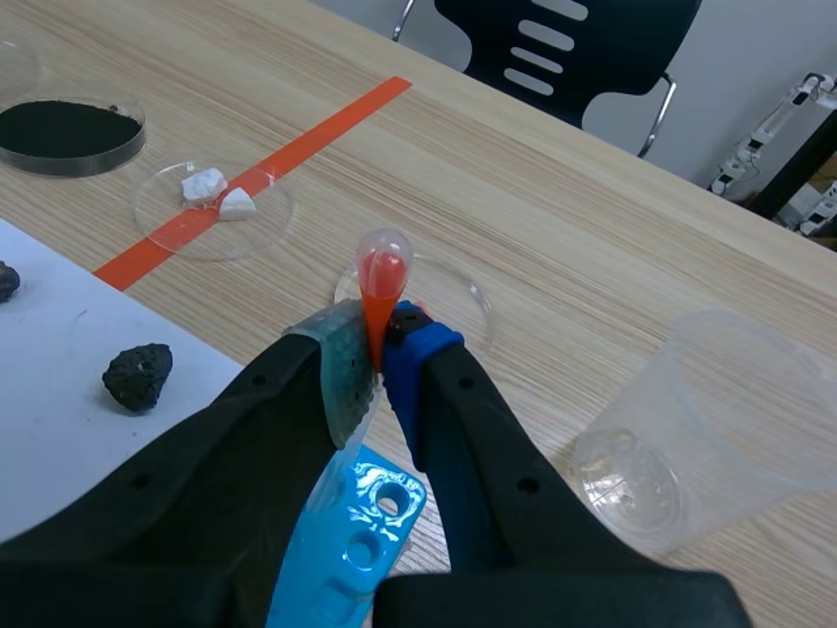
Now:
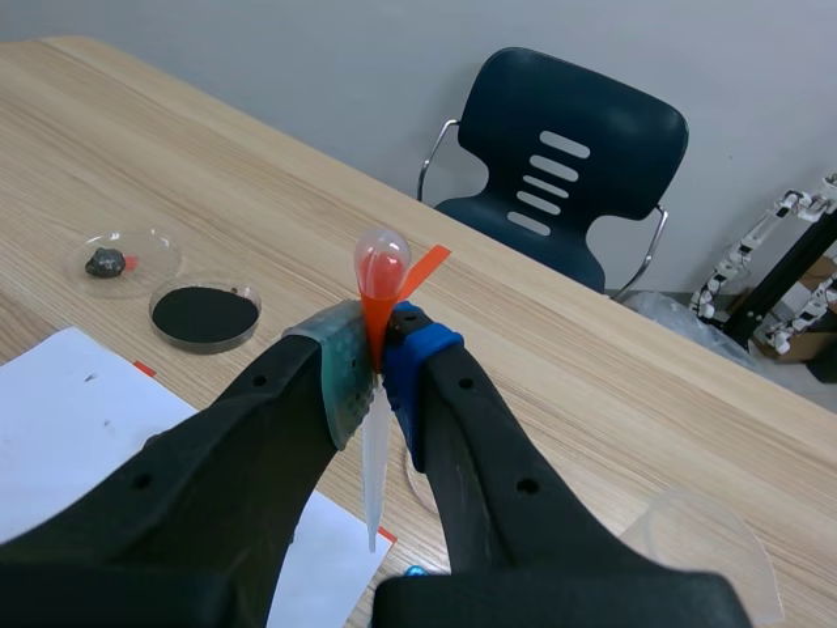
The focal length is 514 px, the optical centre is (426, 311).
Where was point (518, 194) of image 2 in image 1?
[506, 72]
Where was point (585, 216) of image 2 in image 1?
[581, 95]
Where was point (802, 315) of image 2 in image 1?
[811, 218]
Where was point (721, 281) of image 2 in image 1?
[726, 183]
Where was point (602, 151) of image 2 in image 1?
[601, 11]
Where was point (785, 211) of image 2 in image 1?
[803, 97]
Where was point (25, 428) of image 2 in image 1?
out of view
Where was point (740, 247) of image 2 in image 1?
[750, 143]
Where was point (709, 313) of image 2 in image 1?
hidden
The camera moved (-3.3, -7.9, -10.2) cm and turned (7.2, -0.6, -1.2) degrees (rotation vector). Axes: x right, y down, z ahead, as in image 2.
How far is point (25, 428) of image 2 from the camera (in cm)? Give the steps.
Same point in image 1: out of view, so can't triangulate
Estimated depth ~ 33.2 cm
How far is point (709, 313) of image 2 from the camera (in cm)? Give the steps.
Same point in image 1: hidden, so can't triangulate
Estimated depth ~ 169.1 cm
